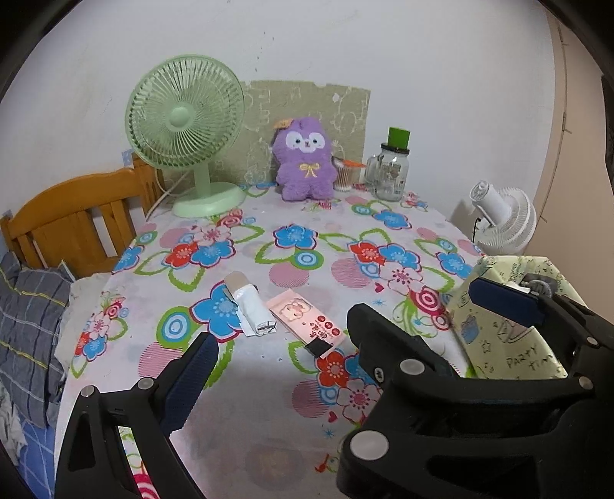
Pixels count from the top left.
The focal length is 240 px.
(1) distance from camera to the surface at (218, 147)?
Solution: 35.9 cm
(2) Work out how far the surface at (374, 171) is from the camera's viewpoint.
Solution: 53.4 cm
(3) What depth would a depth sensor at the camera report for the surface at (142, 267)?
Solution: 30.8 cm
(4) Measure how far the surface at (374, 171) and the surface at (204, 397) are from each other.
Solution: 56.6 cm
